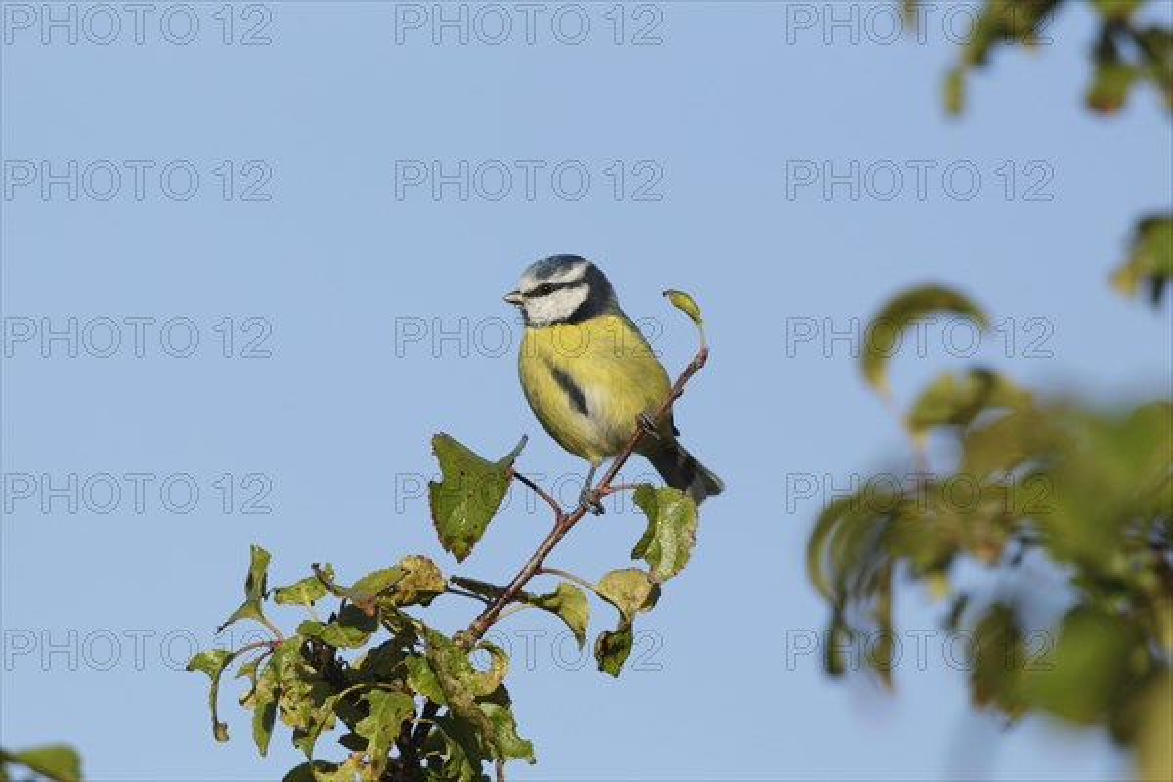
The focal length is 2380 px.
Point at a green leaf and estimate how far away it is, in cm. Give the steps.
Position in the image: (466, 493)
Endpoints: (454, 556), (476, 454)
Size in pixels = √((476 - 454)² + (556 - 454)²) = 104 px
Real size ≈ 3.5 cm
Depth = focal length · real size / size in pixels = 2380 · 3.5 / 104 = 80.1 cm
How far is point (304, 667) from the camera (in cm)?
76.9
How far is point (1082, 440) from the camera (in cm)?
54.1
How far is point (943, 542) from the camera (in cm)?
57.7
